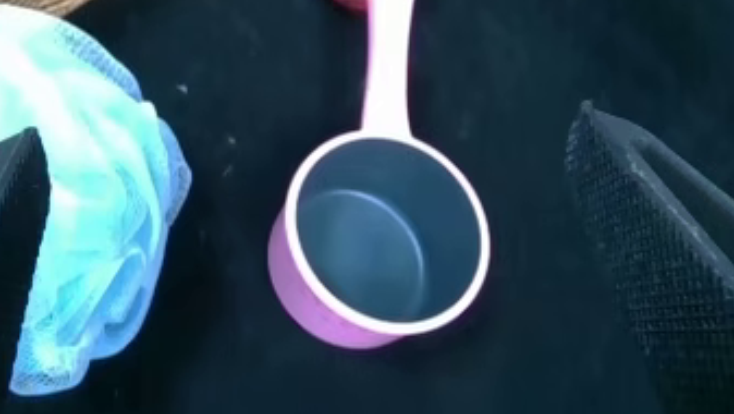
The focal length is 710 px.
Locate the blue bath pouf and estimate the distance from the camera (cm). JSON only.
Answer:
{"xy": [96, 212], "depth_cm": 21.6}

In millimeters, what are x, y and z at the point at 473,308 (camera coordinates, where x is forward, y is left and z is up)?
(355, -49, -48)

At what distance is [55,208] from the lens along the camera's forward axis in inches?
8.25

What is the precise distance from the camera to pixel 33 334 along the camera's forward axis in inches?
8.32

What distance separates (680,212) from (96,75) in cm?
20.6

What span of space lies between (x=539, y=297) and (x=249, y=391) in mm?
154

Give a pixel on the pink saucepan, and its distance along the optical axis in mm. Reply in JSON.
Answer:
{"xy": [377, 223], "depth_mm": 352}

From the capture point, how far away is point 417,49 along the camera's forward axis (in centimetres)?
40.2

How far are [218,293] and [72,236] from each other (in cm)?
10.8

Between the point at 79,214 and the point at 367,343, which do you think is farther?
the point at 367,343

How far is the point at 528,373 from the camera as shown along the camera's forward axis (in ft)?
1.159

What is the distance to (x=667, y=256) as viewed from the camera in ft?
0.331

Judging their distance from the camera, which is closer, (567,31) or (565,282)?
(565,282)

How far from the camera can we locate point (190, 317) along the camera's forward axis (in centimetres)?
30.5

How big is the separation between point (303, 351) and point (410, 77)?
0.536ft

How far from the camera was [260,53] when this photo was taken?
1.200 ft

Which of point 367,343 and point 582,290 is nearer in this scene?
point 367,343

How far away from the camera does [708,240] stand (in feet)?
0.317

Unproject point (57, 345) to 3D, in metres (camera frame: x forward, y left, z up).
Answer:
(0.216, 0.099, -0.045)
